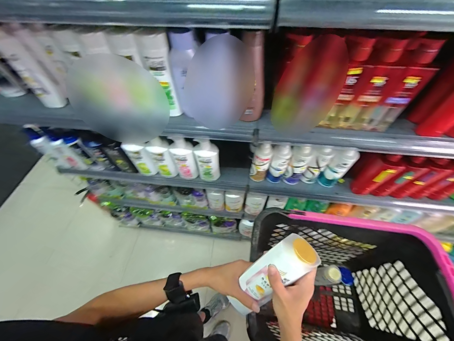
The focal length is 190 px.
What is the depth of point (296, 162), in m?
0.716
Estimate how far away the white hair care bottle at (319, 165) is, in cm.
74.4
